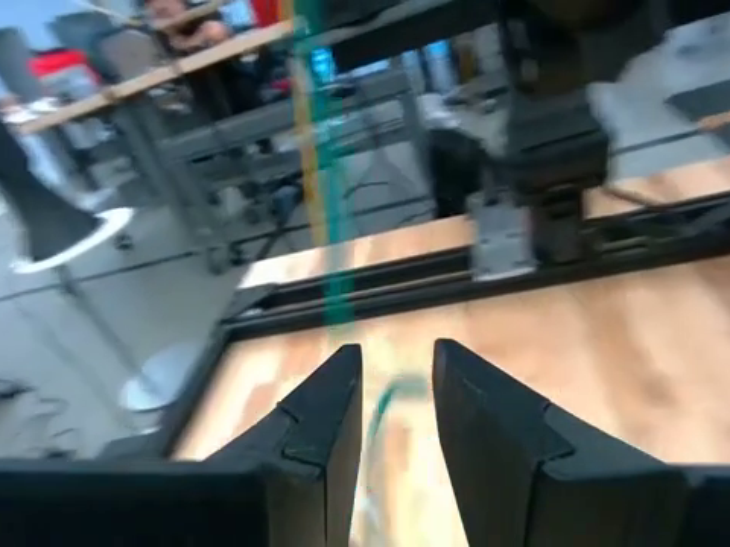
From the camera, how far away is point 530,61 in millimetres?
278

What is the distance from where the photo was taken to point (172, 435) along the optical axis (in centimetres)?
44.0

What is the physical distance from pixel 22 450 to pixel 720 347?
220.2cm

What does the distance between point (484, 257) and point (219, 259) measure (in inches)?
89.16

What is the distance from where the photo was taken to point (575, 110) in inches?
14.90

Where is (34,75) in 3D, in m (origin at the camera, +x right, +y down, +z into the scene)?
(-1.717, -1.029, 2.515)

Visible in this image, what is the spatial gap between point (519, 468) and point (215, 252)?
2631 millimetres

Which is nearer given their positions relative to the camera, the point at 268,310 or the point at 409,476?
the point at 409,476

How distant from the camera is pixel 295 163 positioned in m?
2.328

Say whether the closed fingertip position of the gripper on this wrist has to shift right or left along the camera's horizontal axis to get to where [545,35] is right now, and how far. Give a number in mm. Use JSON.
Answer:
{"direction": "right", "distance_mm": 89}

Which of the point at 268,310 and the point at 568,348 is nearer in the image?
the point at 568,348

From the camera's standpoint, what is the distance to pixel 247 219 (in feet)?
9.549

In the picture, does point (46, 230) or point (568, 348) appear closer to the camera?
point (568, 348)

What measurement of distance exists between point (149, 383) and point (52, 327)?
1.241 m

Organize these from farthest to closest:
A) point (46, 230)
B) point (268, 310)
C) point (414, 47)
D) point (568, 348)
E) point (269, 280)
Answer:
1. point (46, 230)
2. point (414, 47)
3. point (269, 280)
4. point (268, 310)
5. point (568, 348)

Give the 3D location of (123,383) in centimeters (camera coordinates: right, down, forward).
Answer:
(-98.3, 44.9, 197.8)

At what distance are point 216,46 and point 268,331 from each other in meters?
1.702

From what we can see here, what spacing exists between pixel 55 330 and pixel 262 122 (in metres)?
1.666

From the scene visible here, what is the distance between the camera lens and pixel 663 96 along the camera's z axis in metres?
2.544

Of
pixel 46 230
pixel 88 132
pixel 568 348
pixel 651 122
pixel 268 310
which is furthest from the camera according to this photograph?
pixel 88 132

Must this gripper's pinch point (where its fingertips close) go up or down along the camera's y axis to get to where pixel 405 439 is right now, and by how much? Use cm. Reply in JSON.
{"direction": "down", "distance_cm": 10.5}

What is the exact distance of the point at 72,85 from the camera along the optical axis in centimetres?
238.9

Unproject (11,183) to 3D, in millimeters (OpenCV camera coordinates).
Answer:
(-1037, -265, 1417)

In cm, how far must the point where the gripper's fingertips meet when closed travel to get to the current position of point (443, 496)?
24.9

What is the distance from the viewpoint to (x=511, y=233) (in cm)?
50.9

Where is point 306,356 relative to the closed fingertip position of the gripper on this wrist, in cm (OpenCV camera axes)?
(-6.8, 6.3, 38.5)

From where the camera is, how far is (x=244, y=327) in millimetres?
547
